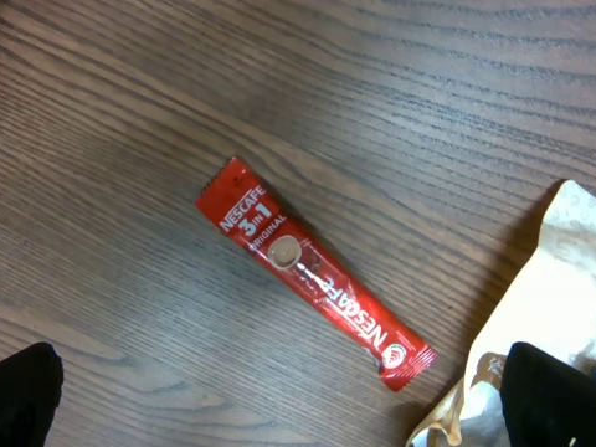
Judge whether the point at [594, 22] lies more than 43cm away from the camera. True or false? false
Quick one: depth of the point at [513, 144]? approximately 20.3cm
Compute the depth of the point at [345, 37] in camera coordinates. approximately 19.2cm
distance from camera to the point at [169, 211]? approximately 21.8cm
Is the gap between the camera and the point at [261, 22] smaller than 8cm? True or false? false
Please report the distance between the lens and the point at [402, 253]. approximately 22.0cm
